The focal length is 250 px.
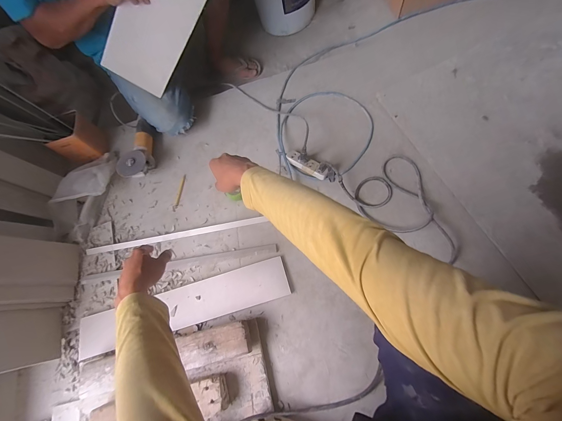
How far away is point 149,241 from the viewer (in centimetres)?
77.4

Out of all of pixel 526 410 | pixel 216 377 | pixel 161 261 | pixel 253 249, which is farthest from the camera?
pixel 253 249

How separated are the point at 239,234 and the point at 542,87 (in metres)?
1.03

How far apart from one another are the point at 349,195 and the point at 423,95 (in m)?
0.43

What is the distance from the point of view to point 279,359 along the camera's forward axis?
627mm

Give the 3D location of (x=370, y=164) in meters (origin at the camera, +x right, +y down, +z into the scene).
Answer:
(0.278, -0.144, 0.782)

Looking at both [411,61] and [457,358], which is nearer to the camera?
[457,358]

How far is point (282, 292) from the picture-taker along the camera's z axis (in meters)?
0.67

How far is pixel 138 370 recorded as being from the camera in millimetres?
293

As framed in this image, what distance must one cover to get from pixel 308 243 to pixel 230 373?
48.6 centimetres

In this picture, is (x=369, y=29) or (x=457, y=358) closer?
(x=457, y=358)

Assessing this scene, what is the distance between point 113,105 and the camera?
873mm

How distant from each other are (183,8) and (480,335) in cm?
89.5

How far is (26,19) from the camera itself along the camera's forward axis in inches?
25.32

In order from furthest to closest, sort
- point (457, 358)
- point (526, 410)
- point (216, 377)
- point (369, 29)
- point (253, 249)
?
point (369, 29) → point (253, 249) → point (216, 377) → point (457, 358) → point (526, 410)

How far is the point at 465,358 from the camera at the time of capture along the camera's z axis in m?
0.19

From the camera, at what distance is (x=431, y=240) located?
0.67 m

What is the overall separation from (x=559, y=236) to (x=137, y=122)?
1.32 m

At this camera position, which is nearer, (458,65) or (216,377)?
(216,377)

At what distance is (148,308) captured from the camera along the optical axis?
38.2 cm

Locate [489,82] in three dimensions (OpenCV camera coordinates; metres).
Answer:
(0.665, -0.409, 0.802)

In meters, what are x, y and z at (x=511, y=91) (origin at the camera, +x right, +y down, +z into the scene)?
(0.724, -0.373, 0.791)

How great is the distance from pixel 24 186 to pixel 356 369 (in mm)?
1065
